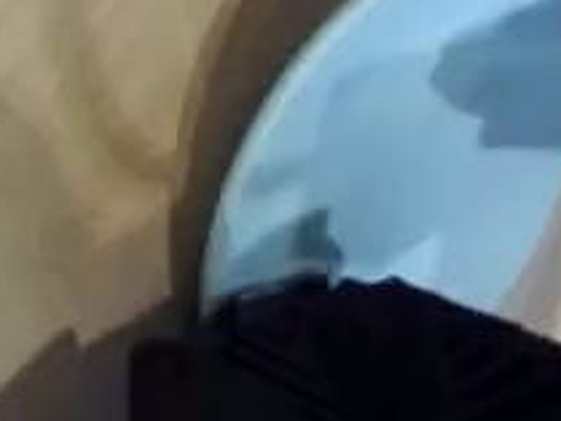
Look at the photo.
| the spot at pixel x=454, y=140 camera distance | 21.0 centimeters |
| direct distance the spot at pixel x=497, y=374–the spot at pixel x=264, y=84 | 6.5 centimeters |
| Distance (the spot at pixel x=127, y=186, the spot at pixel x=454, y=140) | 7.7 centimeters |
